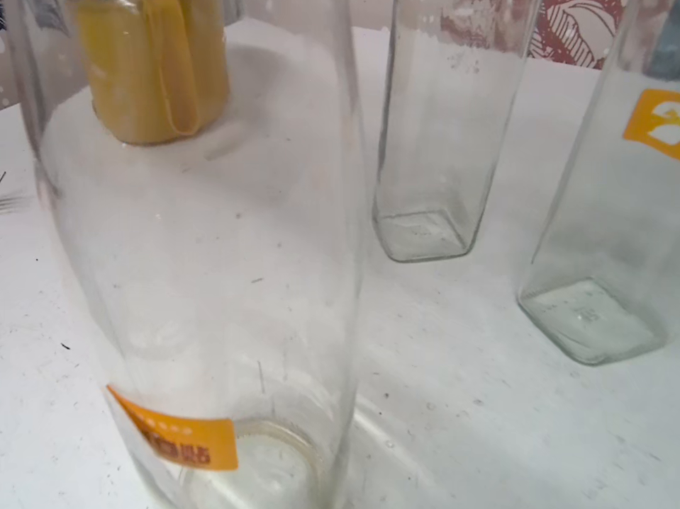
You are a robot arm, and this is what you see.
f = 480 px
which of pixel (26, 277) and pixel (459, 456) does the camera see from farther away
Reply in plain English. My answer is pixel (26, 277).
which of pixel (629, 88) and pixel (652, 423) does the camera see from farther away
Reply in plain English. My answer is pixel (652, 423).
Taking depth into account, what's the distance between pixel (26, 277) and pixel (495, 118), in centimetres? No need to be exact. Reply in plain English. The distance is about 30 centimetres.
